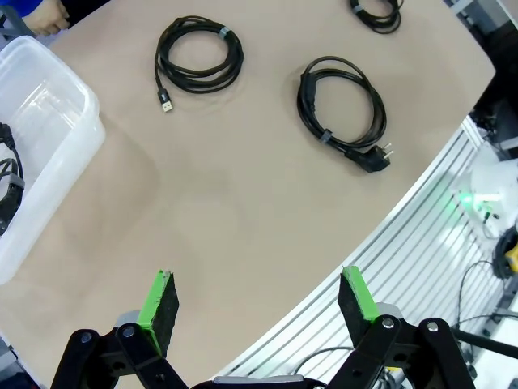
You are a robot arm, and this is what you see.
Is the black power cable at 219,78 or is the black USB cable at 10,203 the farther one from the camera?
black power cable
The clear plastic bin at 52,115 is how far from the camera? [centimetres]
35.7
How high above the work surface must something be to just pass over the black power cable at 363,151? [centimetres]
3.7
